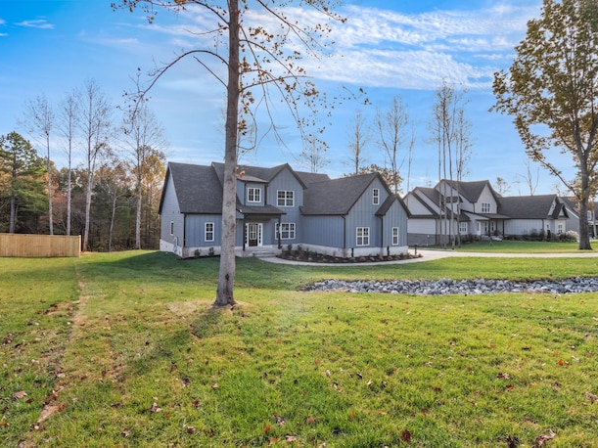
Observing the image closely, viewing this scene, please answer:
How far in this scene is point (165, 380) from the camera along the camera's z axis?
427 centimetres

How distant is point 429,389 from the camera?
3960mm

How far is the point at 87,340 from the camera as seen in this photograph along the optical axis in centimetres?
560

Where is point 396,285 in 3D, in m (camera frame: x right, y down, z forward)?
(3.96, 2.47, 12.91)

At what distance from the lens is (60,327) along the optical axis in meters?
6.29

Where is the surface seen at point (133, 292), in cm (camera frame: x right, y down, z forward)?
(-502, 210, 972)

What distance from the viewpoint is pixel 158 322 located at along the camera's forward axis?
21.5ft

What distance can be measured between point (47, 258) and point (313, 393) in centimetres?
2157

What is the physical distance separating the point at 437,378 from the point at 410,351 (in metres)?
0.82

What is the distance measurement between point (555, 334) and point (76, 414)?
7524mm

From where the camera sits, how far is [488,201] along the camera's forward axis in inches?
1638

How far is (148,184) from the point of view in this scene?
3778 centimetres

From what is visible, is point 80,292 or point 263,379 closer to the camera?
point 263,379

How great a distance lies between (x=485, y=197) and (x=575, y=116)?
18861 mm

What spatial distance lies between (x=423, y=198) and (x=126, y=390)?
3983 cm

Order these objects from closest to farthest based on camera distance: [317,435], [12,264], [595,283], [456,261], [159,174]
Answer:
[317,435], [595,283], [12,264], [456,261], [159,174]

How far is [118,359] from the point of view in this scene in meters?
4.88

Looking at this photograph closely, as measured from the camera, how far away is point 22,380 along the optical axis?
4.27 meters

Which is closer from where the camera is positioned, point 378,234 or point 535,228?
point 378,234

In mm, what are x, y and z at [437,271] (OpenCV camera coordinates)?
(6937, 2367, 15934)

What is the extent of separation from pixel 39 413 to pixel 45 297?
6389 mm

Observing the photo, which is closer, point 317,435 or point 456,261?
point 317,435

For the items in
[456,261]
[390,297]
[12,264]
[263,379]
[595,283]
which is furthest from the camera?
[456,261]
